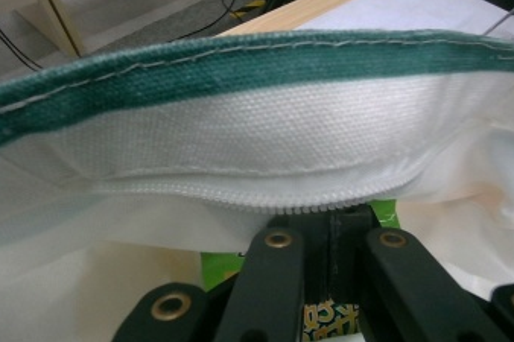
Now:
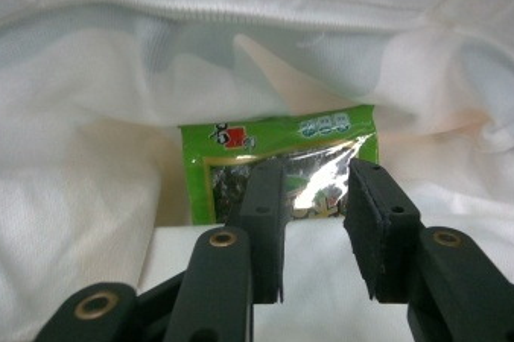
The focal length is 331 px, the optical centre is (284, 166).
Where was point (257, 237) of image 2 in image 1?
on the gripper
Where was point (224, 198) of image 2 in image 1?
hidden
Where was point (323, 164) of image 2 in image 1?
hidden
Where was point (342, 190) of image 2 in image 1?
hidden
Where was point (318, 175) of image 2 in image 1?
hidden
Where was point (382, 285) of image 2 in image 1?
on the gripper
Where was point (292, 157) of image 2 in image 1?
hidden
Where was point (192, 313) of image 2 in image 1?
on the gripper
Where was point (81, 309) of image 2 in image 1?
on the gripper
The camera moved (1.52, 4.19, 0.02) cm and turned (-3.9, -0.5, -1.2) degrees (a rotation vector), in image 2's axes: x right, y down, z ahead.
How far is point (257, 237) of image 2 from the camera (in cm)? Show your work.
In image 1: it moves with the camera, so can't triangulate
Depth by eye ≈ 7.8 cm
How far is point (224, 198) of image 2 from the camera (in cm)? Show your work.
In image 1: hidden, so can't triangulate
Depth by eye ≈ 18.3 cm
